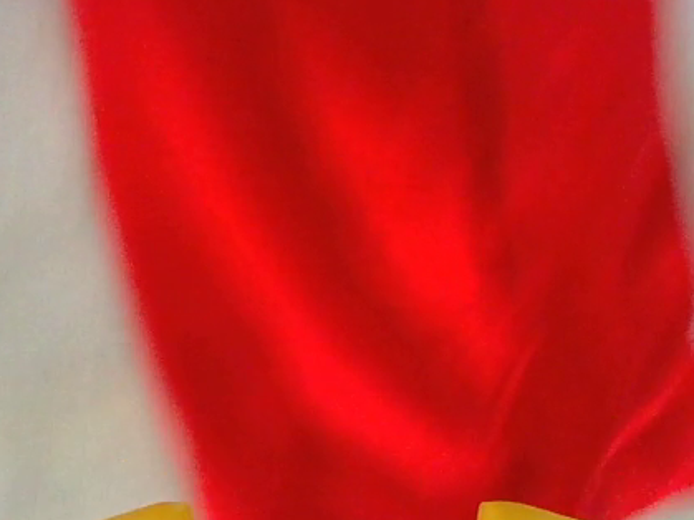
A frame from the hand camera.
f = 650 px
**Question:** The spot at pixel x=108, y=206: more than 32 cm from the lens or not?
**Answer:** No

